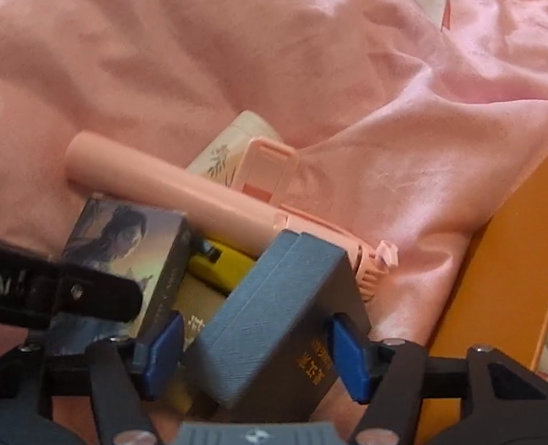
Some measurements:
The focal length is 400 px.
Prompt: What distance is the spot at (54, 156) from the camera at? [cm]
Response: About 19.2 cm from the camera.

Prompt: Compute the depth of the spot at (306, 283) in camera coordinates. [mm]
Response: Roughly 135 mm.

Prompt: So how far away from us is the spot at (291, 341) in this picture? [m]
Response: The camera is 0.129 m from the spot at (291, 341).

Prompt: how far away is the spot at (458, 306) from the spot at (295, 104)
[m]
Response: Looks like 0.154 m.

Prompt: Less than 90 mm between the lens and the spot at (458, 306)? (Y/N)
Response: N

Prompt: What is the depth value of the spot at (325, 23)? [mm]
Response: About 247 mm from the camera.

